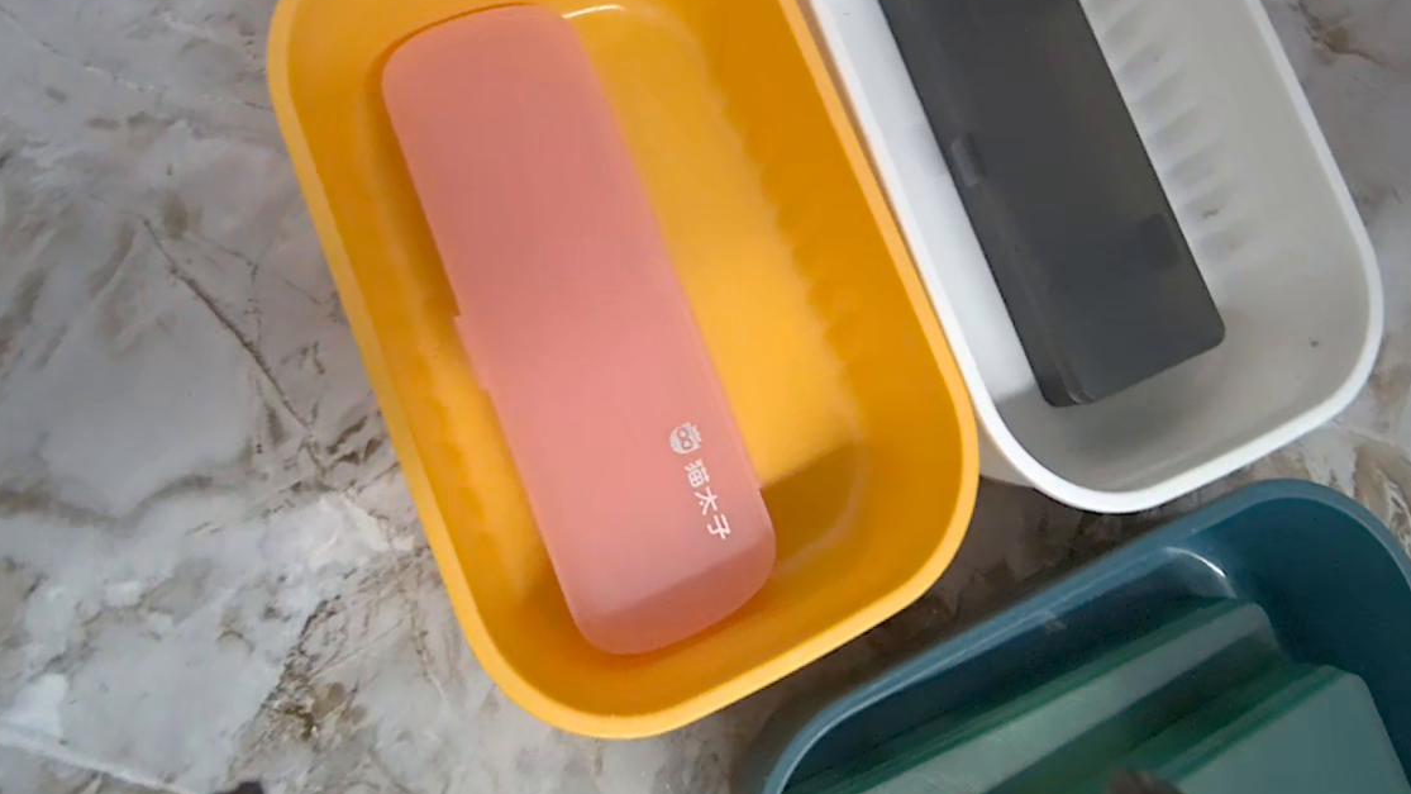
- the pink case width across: 75 millimetres
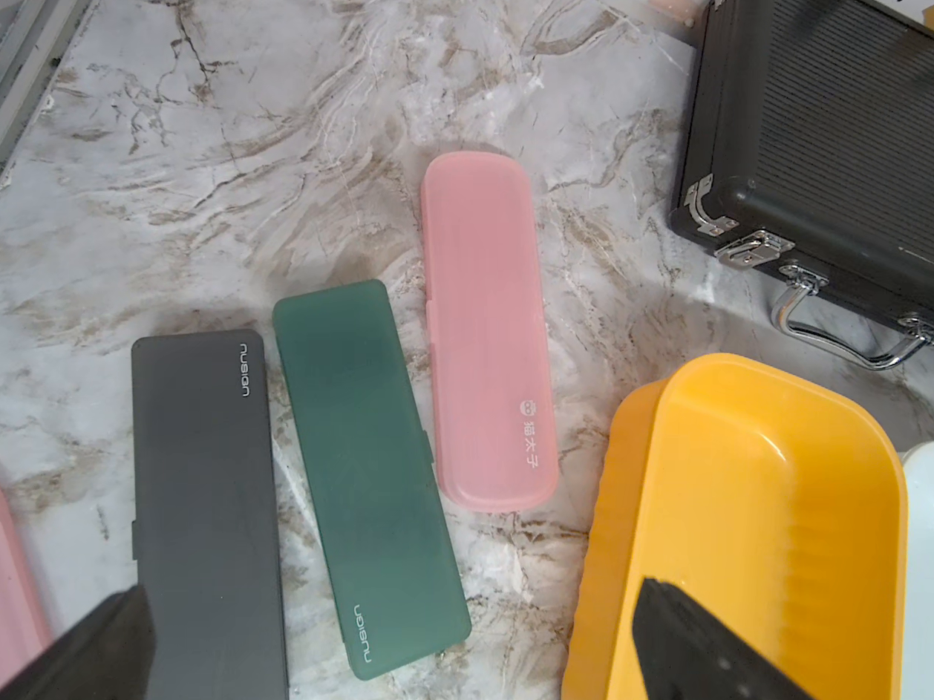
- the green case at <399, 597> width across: 69 millimetres
